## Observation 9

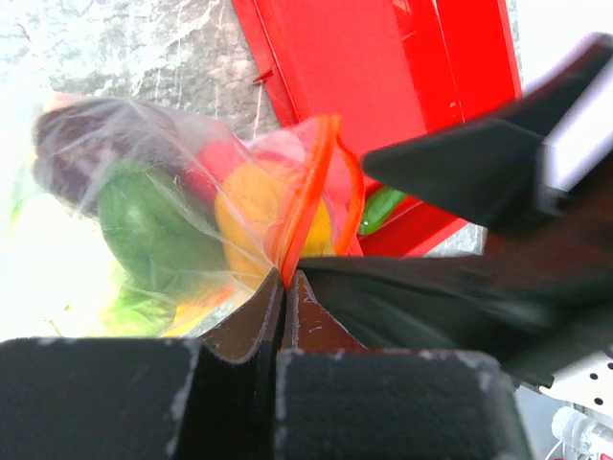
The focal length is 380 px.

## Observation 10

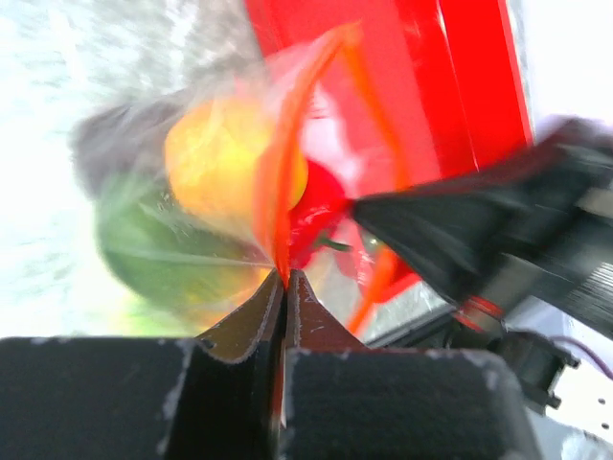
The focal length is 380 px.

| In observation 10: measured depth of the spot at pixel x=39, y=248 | 30.7 cm |
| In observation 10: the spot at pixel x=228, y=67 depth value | 36.3 cm |
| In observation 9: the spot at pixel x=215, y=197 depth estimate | 20.3 cm |
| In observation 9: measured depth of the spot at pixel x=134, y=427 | 2.9 cm |
